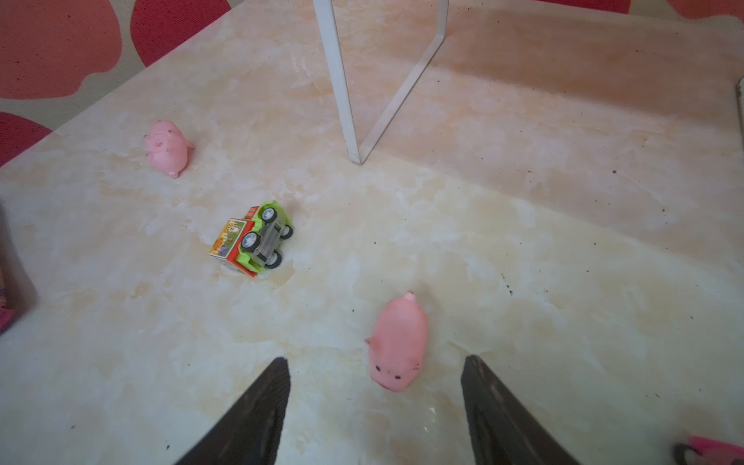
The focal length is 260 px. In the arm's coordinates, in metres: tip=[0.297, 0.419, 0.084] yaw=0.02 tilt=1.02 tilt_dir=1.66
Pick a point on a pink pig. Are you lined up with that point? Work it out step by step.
Pink pig: at (395, 341)
Spot straight below the gripper: (386, 380)
Offset right in the picture ≈ 0.006 m
Offset up in the picture ≈ 0.018 m
Picture right, in the arm's axes = (cos(yaw), sin(yaw)) = (cos(0.02), sin(0.02)) = (1.000, 0.020)
Picture up, in the arm's axes = (-sin(yaw), cos(yaw)) = (-0.020, 1.000)
Move = offset right × picture right + offset up × picture up = 0.006 × (1.000, 0.020) + 0.018 × (-0.020, 1.000) = (0.006, 0.018) m
Target = tip + move = (0.297, 0.419) + (0.006, 0.018) = (0.303, 0.437) m
Length of the move = √(0.006² + 0.018²) = 0.019 m
Lined up (within 0.02 m)? 0.019 < 0.02, so yes
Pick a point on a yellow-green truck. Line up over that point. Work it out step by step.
Yellow-green truck: at (257, 242)
Spot straight below the gripper: (386, 380)
Offset right in the picture ≈ -0.085 m
Offset up in the picture ≈ 0.076 m
Picture right, in the arm's axes = (cos(yaw), sin(yaw)) = (cos(0.02), sin(0.02)) = (1.000, 0.020)
Picture up, in the arm's axes = (-sin(yaw), cos(yaw)) = (-0.020, 1.000)
Move = offset right × picture right + offset up × picture up = -0.085 × (1.000, 0.020) + 0.076 × (-0.020, 1.000) = (-0.087, 0.074) m
Target = tip + move = (0.297, 0.419) + (-0.087, 0.074) = (0.210, 0.493) m
Length of the move = √((-0.087)² + 0.074²) = 0.114 m
Lined up to begin with (within 0.02 m)? 0.114 ≥ 0.02, so no
